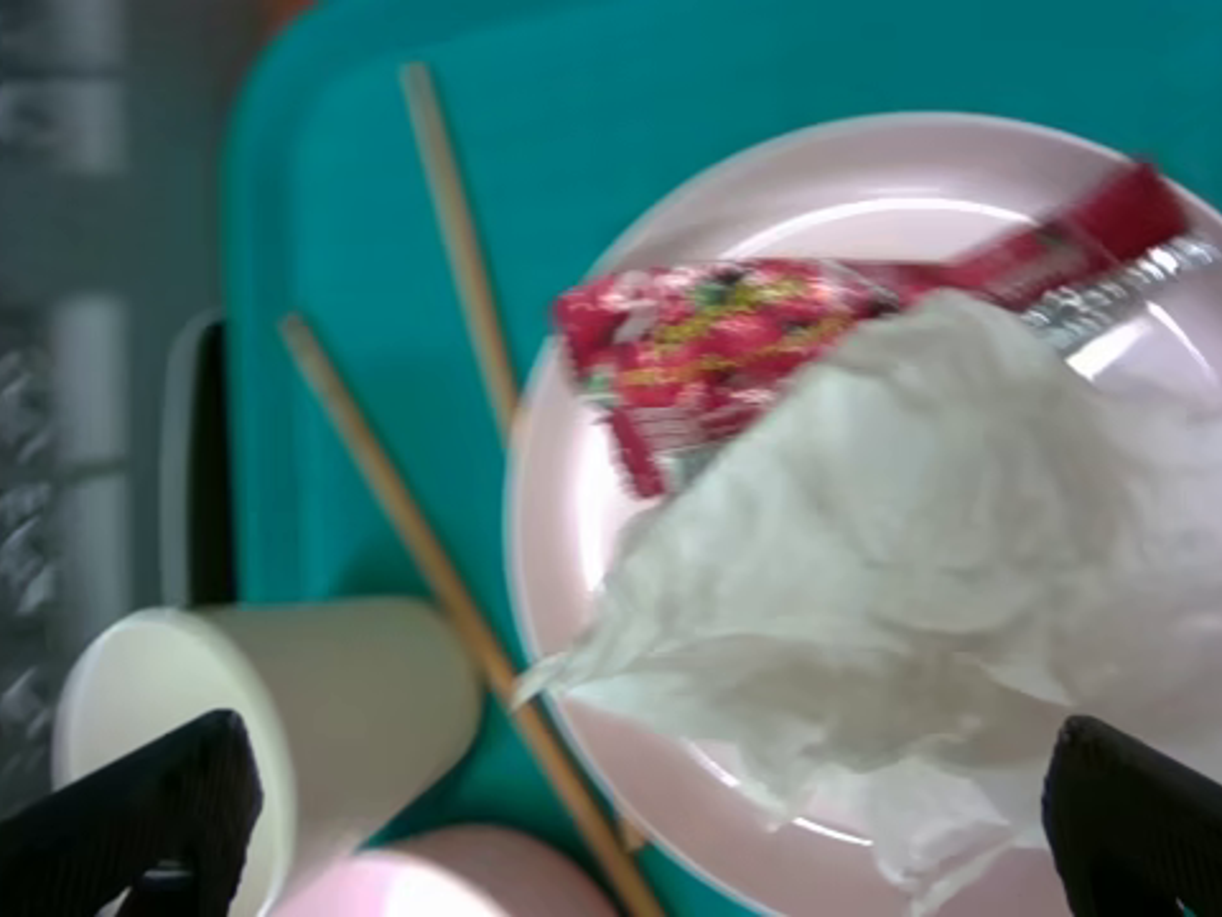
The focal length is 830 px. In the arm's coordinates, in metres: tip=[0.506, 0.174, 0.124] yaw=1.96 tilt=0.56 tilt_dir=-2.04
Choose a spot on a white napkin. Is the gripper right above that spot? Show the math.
White napkin: pixel (803, 612)
Going straight down, the gripper lands at: (800, 620)
Offset right in the picture ≈ 0.001 m
Offset up in the picture ≈ 0.002 m
Picture right, in the arm's axes = (cos(yaw), sin(yaw)) = (cos(1.96), sin(1.96)) = (-0.379, 0.925)
Picture up, in the arm's axes = (-sin(yaw), cos(yaw)) = (-0.925, -0.379)
Move = offset right * picture right + offset up * picture up = 0.001 * (-0.379, 0.925) + 0.002 * (-0.925, -0.379) = (-0.002, 0.000) m
Target = tip + move = (0.506, 0.174) + (-0.002, 0.000) = (0.504, 0.174) m
Distance to move = sqrt((-0.002)^2 + 0.000^2) = 0.002 m
Lined up (within 0.02 m)? 0.002 < 0.02, so yes
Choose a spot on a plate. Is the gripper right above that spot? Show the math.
Plate: pixel (894, 187)
Going straight down, the gripper lands at: (800, 620)
Offset right in the picture ≈ 0.016 m
Offset up in the picture ≈ 0.095 m
Picture right, in the arm's axes = (cos(yaw), sin(yaw)) = (cos(1.96), sin(1.96)) = (-0.379, 0.925)
Picture up, in the arm's axes = (-sin(yaw), cos(yaw)) = (-0.925, -0.379)
Move = offset right * picture right + offset up * picture up = 0.016 * (-0.379, 0.925) + 0.095 * (-0.925, -0.379) = (-0.094, -0.021) m
Target = tip + move = (0.506, 0.174) + (-0.094, -0.021) = (0.412, 0.153) m
Distance to move = sqrt((-0.094)^2 + (-0.021)^2) = 0.096 m
Lined up (within 0.02 m)? 0.096 >= 0.02, so no
